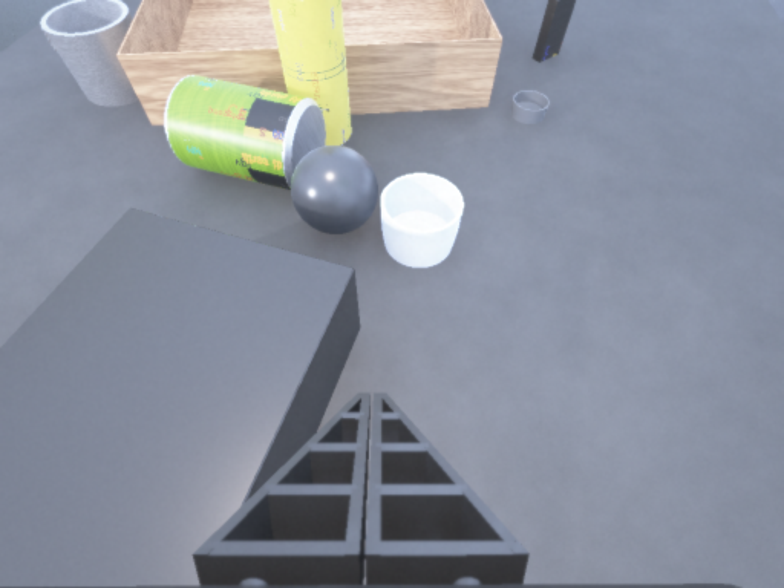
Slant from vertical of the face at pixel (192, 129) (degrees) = 32
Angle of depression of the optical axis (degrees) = 56
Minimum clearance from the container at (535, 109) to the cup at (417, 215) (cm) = 16
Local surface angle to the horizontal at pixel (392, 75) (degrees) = 90
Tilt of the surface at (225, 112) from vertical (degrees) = 60
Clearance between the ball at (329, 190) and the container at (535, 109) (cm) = 19
